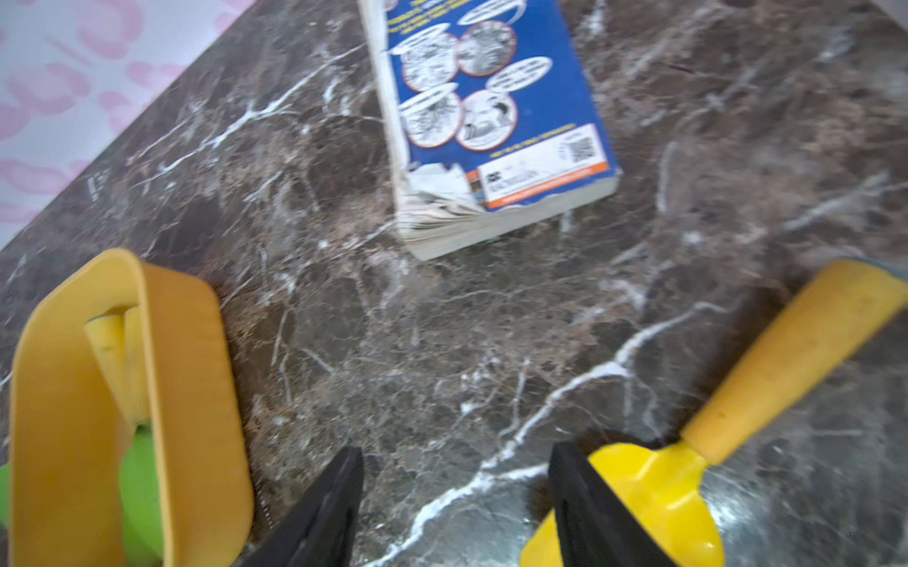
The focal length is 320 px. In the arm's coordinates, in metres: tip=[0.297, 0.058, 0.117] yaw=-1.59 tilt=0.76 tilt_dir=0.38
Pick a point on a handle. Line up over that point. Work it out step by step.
Handle: at (755, 394)
Where the gripper would land: (512, 414)
Gap right in the image ≈ 0.113 m
Gap up in the image ≈ 0.017 m
Image right, in the arm's axes = (cos(yaw), sin(yaw)) = (cos(-1.59), sin(-1.59)) = (-0.019, -1.000)
Image up, in the arm's axes = (-sin(yaw), cos(yaw)) = (1.000, -0.019)
Move = gap right × image right + gap up × image up = 0.113 × (-0.019, -1.000) + 0.017 × (1.000, -0.019) = (0.015, -0.113) m
Goal = tip + move = (0.297, 0.058) + (0.015, -0.113) = (0.312, -0.055) m
Distance to move = √(0.015² + (-0.113)²) = 0.114 m
Lined up already (within 0.02 m)? 0.114 ≥ 0.02, so no
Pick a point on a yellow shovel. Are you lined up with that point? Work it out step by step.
Yellow shovel: at (654, 489)
Where the gripper would land: (512, 414)
Gap right in the image ≈ 0.072 m
Gap up in the image ≈ -0.029 m
Image right, in the arm's axes = (cos(yaw), sin(yaw)) = (cos(-1.59), sin(-1.59)) = (-0.019, -1.000)
Image up, in the arm's axes = (-sin(yaw), cos(yaw)) = (1.000, -0.019)
Move = gap right × image right + gap up × image up = 0.072 × (-0.019, -1.000) + (-0.029) × (1.000, -0.019) = (-0.030, -0.071) m
Goal = tip + move = (0.297, 0.058) + (-0.030, -0.071) = (0.267, -0.013) m
Distance to move = √((-0.030)² + (-0.071)²) = 0.077 m
Lined up (within 0.02 m)? 0.077 ≥ 0.02, so no
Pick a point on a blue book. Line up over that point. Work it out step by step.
Blue book: at (499, 148)
Where the gripper would land: (512, 414)
Gap right in the image ≈ 0.003 m
Gap up in the image ≈ 0.146 m
Image right, in the arm's axes = (cos(yaw), sin(yaw)) = (cos(-1.59), sin(-1.59)) = (-0.019, -1.000)
Image up, in the arm's axes = (-sin(yaw), cos(yaw)) = (1.000, -0.019)
Move = gap right × image right + gap up × image up = 0.003 × (-0.019, -1.000) + 0.146 × (1.000, -0.019) = (0.146, -0.006) m
Goal = tip + move = (0.297, 0.058) + (0.146, -0.006) = (0.443, 0.052) m
Distance to move = √(0.146² + (-0.006)²) = 0.146 m
Lined up already (within 0.02 m)? 0.146 ≥ 0.02, so no
